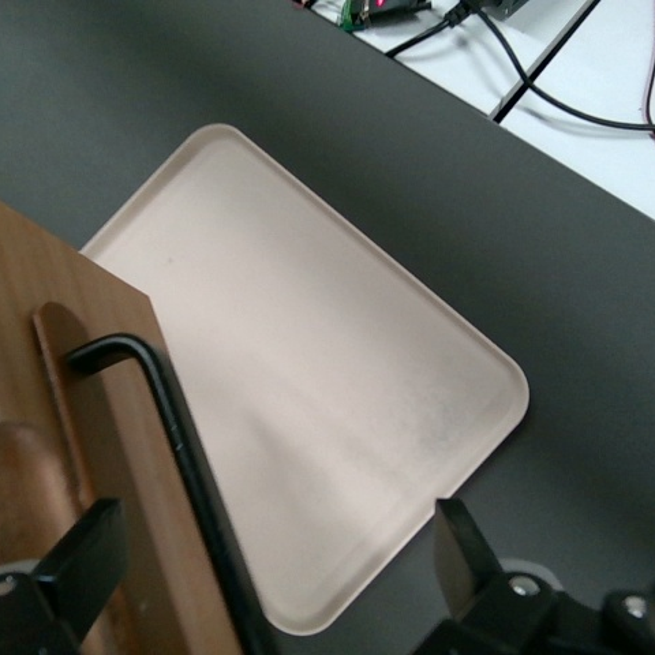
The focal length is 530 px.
The remaining forward travel before the fingers are even with the handle at pixel (178, 423) is 2.0 centimetres.
The end effector points straight at the handle at pixel (178, 423) after shifting 3.3 centimetres left and 1.9 centimetres up.
